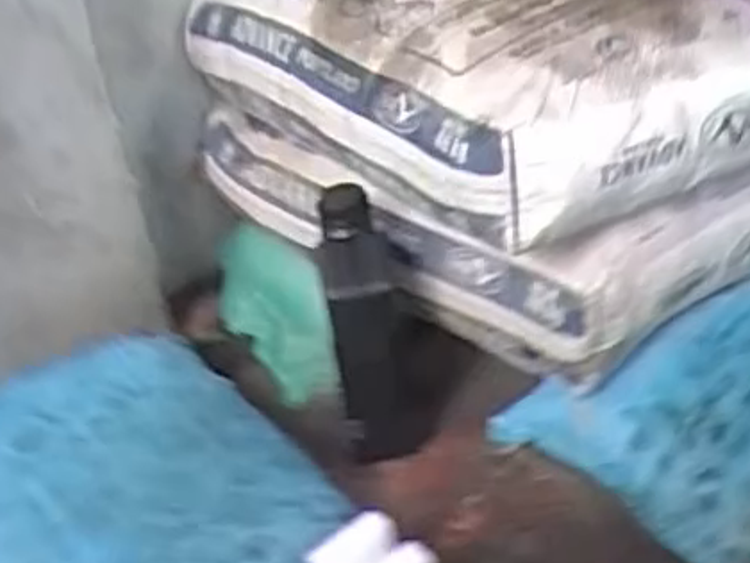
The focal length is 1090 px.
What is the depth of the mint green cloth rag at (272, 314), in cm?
113.3
